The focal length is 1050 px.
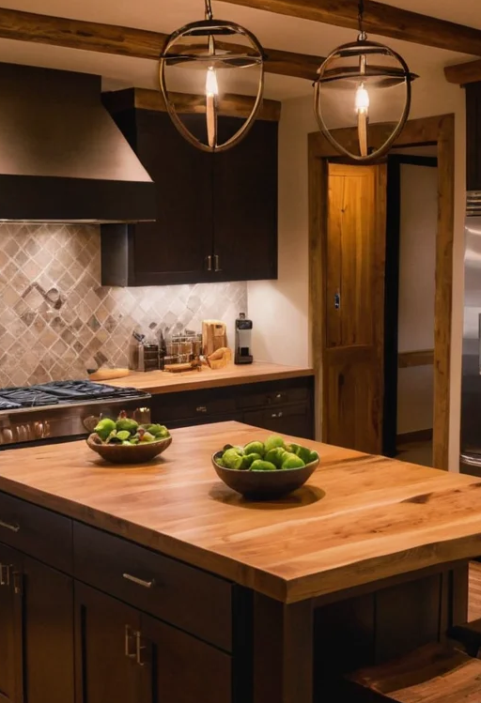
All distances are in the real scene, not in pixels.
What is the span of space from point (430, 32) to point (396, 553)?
2.98m

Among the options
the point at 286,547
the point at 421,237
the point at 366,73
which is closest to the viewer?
the point at 286,547

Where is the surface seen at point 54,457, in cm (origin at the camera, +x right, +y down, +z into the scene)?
(-67, 38, 378)

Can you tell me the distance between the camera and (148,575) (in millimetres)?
2820

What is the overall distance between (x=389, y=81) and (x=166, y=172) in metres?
3.24

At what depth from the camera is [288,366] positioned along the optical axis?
6.82 metres

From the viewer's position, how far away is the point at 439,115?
5831mm

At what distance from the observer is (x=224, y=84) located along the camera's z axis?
3.02 meters

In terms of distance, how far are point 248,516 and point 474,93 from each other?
345 cm

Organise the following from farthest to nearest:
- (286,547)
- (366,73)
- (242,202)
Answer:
1. (242,202)
2. (366,73)
3. (286,547)

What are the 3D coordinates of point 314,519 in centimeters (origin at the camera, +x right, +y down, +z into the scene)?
(21, 47, 290)

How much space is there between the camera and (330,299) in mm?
6955

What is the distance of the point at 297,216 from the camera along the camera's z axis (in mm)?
6859

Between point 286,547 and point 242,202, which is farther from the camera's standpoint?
point 242,202

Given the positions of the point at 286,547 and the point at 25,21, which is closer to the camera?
the point at 286,547

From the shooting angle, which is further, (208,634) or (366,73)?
(366,73)

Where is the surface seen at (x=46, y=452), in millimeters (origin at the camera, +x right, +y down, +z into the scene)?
(-721, 377, 3888)

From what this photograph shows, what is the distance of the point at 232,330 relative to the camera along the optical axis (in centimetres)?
712

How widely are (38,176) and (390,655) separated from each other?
10.8 ft

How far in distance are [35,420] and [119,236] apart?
1.43 m

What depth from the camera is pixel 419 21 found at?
4.71 metres

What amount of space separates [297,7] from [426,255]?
4120 mm

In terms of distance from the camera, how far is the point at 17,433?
510cm
